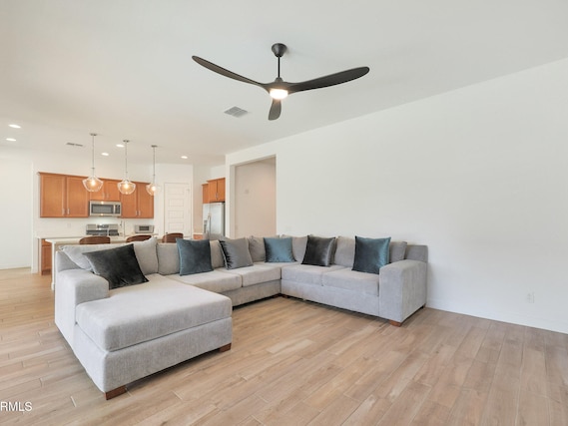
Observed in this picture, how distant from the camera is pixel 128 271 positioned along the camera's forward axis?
2919mm

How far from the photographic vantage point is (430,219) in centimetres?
374

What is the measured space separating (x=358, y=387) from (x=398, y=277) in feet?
4.55

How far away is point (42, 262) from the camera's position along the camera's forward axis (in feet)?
19.2

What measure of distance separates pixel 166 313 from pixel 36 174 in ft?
21.2

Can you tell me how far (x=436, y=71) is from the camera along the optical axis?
3.09 meters

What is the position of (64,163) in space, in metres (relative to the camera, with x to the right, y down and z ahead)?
(-5.18, -1.18, 6.66)

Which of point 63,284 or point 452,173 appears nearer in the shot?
point 63,284

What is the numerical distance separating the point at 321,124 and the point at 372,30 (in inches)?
94.8

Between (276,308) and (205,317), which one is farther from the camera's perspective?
(276,308)

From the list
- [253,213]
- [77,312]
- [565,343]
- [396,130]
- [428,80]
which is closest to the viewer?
[77,312]

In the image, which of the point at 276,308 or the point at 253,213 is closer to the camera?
the point at 276,308

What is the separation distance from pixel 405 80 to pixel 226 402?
3.54 metres

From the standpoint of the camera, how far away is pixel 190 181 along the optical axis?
320 inches

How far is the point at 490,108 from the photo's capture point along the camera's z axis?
332cm

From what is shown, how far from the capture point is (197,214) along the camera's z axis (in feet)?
26.9

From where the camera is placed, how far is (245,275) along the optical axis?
145 inches

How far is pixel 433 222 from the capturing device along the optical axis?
146 inches

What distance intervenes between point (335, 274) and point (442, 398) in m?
1.83

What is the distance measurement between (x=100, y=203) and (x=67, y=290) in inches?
211

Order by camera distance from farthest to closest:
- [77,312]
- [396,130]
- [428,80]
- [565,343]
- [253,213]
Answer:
1. [253,213]
2. [396,130]
3. [428,80]
4. [565,343]
5. [77,312]

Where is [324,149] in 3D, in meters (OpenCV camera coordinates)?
(0.70, -1.10, 4.94)

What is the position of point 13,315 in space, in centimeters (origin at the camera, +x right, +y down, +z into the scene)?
(-318, 121, 331)
